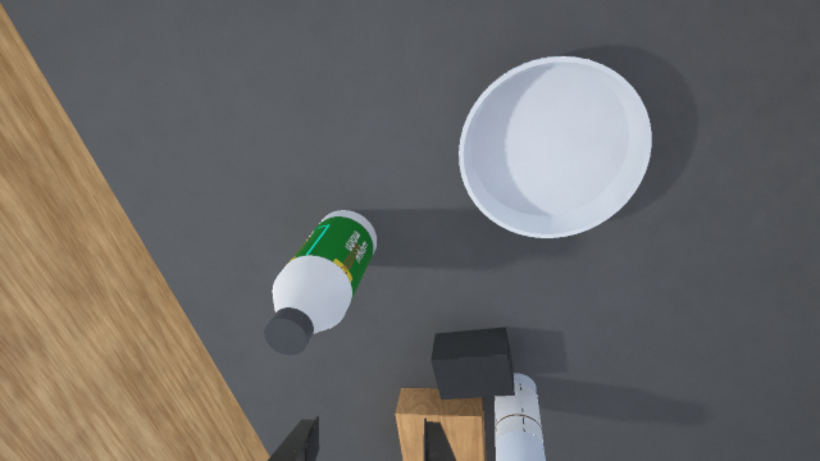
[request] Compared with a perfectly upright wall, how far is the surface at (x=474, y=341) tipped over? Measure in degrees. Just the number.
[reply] 0
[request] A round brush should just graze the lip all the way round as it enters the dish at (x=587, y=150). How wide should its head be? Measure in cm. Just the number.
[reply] 13.3
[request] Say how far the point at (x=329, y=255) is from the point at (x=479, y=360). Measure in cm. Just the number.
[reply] 17.7
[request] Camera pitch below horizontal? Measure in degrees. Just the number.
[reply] 63
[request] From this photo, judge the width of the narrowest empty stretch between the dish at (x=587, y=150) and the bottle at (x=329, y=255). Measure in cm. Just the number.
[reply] 10.0
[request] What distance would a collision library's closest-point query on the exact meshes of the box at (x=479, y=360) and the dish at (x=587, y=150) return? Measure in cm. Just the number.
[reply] 11.4
